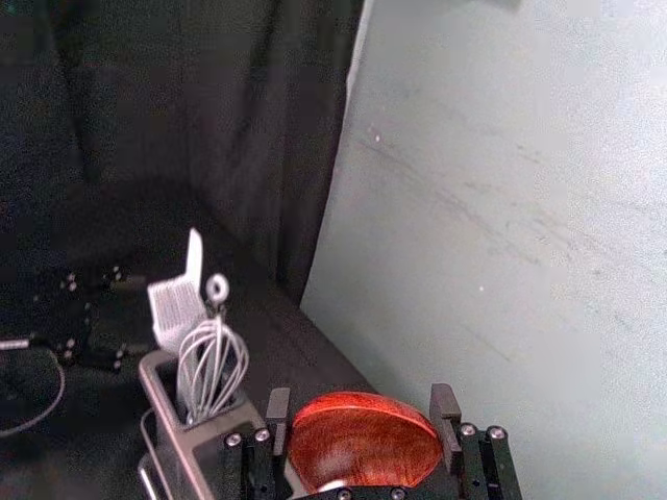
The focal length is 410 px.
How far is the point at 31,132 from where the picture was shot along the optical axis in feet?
2.174

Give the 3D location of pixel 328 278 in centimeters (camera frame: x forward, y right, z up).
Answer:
(104.9, -1.0, -7.1)

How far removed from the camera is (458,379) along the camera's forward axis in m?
0.819

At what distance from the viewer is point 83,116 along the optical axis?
27.39 inches

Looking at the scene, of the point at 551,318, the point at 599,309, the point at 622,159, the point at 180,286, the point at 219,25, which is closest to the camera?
the point at 180,286

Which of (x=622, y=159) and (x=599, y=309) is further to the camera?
(x=599, y=309)

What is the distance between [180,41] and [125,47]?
0.290 feet

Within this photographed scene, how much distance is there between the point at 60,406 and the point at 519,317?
25.87 inches

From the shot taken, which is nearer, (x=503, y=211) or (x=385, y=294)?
(x=503, y=211)

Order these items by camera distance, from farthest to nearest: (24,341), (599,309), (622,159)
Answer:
1. (599,309)
2. (622,159)
3. (24,341)

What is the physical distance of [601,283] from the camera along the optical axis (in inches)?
22.87

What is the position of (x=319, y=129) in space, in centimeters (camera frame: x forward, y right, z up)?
(84.3, -2.7, 25.0)

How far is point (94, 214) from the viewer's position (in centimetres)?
71.7

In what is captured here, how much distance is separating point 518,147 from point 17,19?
740 mm

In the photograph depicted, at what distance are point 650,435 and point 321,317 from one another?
72.9 centimetres

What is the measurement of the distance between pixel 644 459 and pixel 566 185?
16.47 inches

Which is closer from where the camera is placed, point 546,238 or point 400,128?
point 546,238

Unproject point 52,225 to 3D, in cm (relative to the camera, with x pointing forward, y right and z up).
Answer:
(67.3, -46.4, 4.2)

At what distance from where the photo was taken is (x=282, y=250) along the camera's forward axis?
1.019 metres

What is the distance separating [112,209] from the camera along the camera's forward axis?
740 millimetres

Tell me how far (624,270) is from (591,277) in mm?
43

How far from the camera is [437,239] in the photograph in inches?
30.40

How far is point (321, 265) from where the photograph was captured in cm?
105.6
